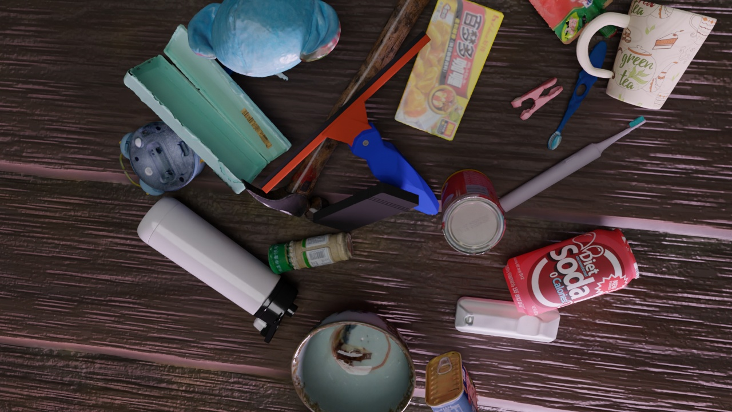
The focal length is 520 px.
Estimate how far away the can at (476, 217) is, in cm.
60.5
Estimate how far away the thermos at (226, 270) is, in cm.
71.3
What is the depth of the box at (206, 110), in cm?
62.2
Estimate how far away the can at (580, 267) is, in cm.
63.9
